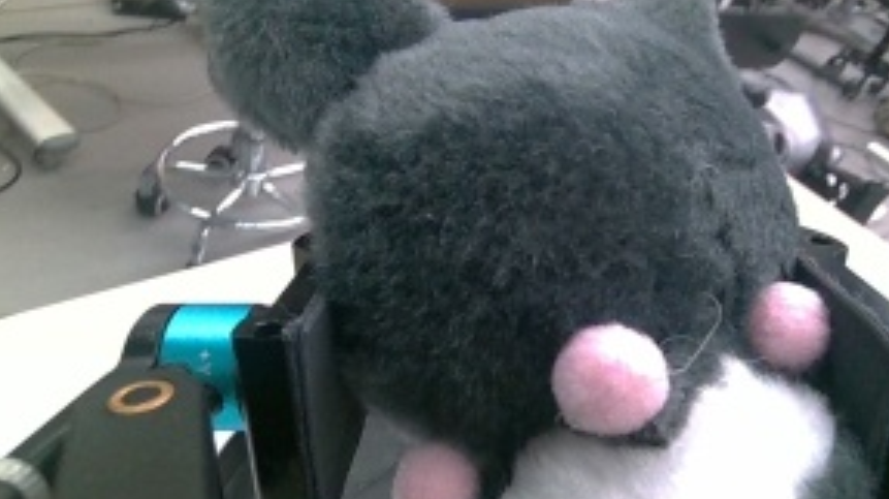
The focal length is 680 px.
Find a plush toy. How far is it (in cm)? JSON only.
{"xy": [549, 206], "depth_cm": 7.6}
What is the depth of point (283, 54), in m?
0.09
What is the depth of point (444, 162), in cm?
7.7
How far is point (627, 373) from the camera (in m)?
0.07
